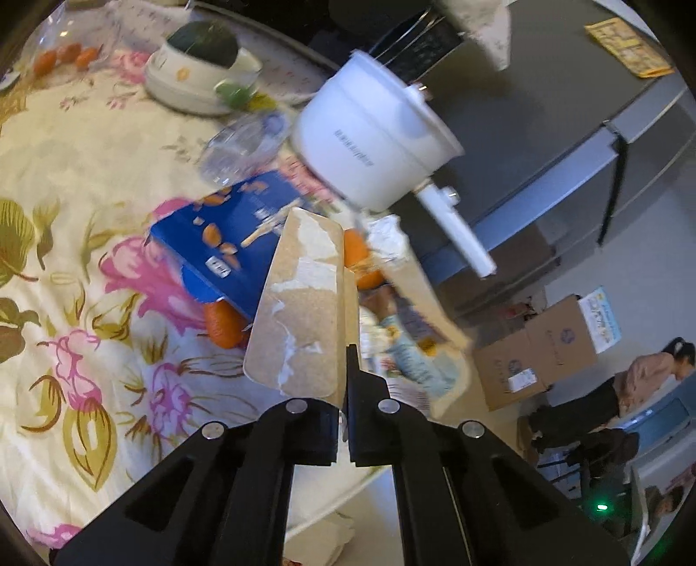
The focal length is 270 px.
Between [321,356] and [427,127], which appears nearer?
[321,356]

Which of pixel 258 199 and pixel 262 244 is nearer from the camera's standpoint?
pixel 262 244

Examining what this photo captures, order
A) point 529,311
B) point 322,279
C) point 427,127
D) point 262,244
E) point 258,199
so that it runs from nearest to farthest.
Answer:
point 322,279
point 262,244
point 258,199
point 427,127
point 529,311

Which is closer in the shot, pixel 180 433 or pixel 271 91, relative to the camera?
pixel 180 433

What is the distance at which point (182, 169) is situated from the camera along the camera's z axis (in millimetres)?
200

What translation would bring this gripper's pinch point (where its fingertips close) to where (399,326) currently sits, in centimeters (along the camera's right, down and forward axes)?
(5.1, 0.0, 10.3)

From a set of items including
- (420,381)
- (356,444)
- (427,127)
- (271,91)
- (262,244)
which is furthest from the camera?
(271,91)

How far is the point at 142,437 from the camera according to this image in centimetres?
9.5

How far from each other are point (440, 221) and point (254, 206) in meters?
0.323

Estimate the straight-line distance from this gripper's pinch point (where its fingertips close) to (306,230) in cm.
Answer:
7.2

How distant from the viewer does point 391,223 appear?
0.332 metres

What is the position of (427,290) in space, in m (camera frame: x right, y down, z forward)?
(0.135, 0.004, 0.411)

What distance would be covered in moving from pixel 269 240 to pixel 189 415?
12.2cm

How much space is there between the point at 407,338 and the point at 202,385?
0.171m

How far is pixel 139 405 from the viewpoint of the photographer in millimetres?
103

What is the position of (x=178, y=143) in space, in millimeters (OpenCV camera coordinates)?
(-169, -148, 208)

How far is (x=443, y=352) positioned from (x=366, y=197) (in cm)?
23.1

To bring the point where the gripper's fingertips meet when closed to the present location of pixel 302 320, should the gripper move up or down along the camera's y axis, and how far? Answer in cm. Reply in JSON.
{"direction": "up", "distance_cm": 2.1}

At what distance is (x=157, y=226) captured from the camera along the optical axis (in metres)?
0.114

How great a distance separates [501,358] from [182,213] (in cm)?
130.0

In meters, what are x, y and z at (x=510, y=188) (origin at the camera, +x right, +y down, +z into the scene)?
(0.330, -0.195, 0.425)

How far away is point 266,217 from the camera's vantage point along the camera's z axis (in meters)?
0.187

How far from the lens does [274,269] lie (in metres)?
0.124

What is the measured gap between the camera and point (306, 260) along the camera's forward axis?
13.4 cm

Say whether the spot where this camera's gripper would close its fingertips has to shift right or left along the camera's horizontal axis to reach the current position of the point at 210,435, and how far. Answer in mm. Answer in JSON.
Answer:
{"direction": "left", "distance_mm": 37}

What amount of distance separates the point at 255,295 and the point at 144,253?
3.63 inches

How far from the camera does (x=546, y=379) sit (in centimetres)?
87.9
